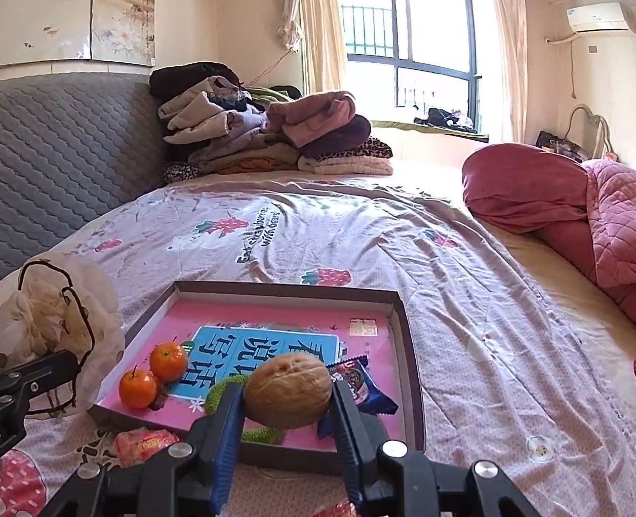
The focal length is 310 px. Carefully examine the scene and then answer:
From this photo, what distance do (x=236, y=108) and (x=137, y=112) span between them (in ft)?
1.457

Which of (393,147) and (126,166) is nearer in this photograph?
(126,166)

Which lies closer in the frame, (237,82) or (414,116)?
(237,82)

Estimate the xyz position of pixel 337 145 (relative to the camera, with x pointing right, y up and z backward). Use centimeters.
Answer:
(8.2, 44.6, -116.8)

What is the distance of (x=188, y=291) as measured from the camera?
0.399m

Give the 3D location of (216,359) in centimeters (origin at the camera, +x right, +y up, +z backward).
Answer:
(-10.5, -10.3, -29.8)

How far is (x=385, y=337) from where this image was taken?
33.3cm

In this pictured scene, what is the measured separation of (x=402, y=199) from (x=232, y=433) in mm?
780

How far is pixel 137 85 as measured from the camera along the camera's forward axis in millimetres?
1093

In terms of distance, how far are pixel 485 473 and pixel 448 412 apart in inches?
8.39

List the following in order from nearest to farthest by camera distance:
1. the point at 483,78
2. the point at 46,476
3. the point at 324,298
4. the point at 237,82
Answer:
the point at 46,476 → the point at 324,298 → the point at 237,82 → the point at 483,78

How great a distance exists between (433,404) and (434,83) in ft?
11.828

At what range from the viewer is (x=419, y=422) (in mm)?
205

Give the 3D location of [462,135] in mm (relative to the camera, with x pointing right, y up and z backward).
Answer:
(1349, 1189, -2540)

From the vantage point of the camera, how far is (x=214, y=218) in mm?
677

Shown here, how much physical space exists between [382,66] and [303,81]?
42.23 inches

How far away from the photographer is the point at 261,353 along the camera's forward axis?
12.18 inches

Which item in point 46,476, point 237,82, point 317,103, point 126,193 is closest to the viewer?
point 46,476

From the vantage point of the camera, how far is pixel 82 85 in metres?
0.753

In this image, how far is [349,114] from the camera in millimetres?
1131

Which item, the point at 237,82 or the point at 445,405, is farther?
the point at 237,82

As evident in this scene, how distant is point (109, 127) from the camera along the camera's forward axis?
2.978 feet
